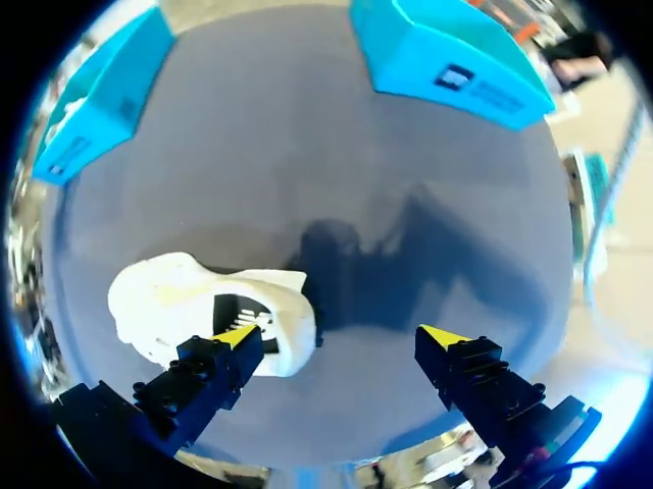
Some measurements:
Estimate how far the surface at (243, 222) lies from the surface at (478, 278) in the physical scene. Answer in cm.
roughly 34 centimeters
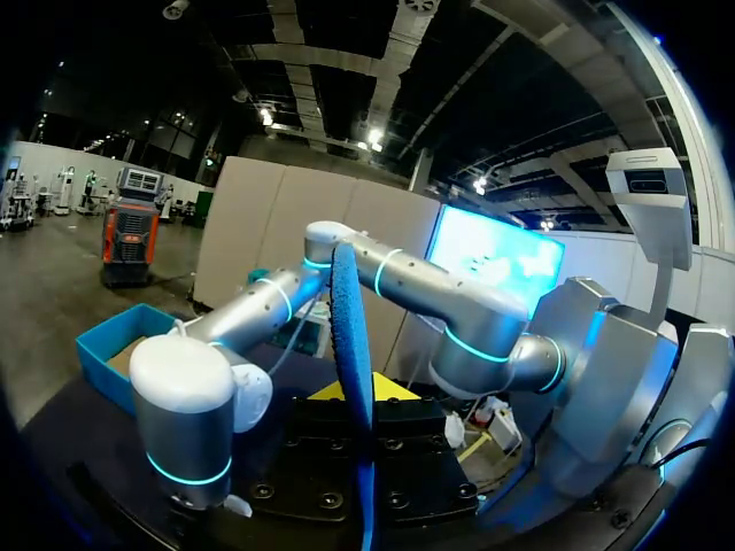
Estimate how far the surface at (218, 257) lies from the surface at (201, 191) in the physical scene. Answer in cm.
roughly 561 centimeters
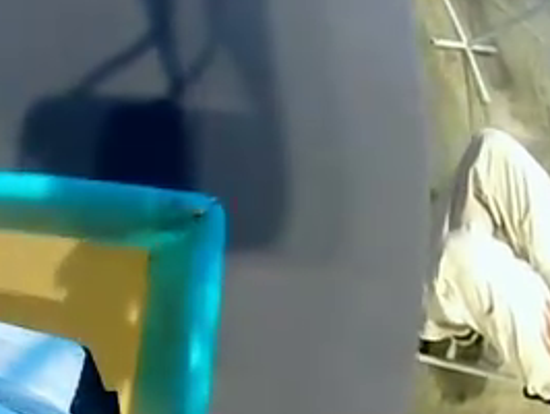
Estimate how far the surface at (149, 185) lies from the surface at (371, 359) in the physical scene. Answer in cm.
roughly 22 centimeters
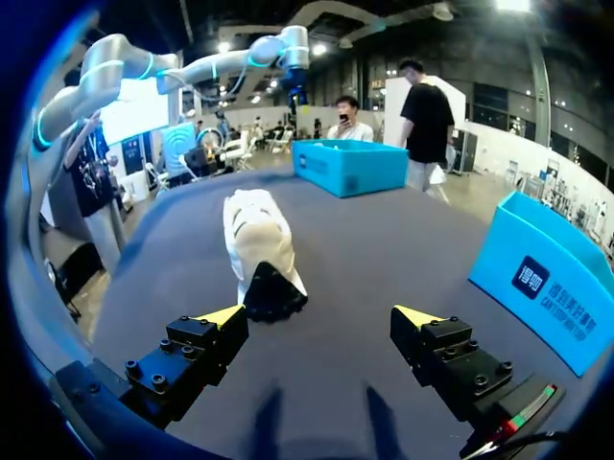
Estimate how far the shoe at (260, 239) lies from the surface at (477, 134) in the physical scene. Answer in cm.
roughly 728 centimeters
